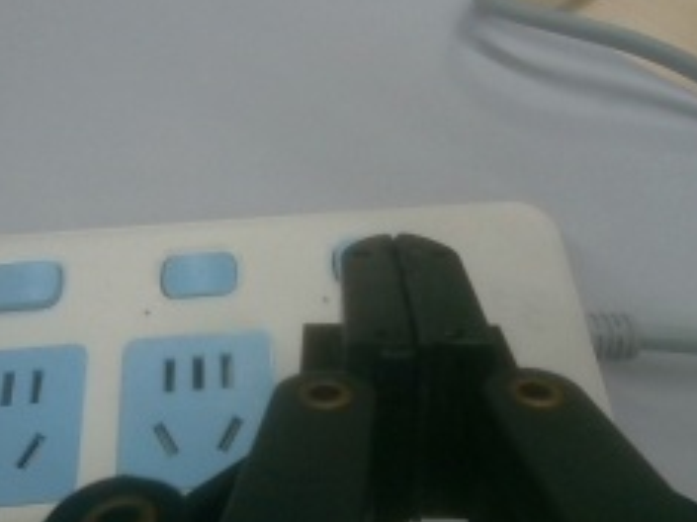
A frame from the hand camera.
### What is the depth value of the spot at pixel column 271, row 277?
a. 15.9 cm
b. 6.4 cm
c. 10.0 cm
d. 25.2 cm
a

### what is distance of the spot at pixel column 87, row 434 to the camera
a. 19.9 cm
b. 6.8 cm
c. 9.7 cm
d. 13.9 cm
d

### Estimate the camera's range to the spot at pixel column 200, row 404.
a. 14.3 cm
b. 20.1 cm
a

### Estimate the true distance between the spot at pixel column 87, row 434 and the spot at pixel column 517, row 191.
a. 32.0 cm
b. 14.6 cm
b

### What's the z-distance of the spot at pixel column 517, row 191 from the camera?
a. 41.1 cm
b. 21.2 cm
b

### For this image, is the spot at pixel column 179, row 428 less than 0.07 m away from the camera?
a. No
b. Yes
a

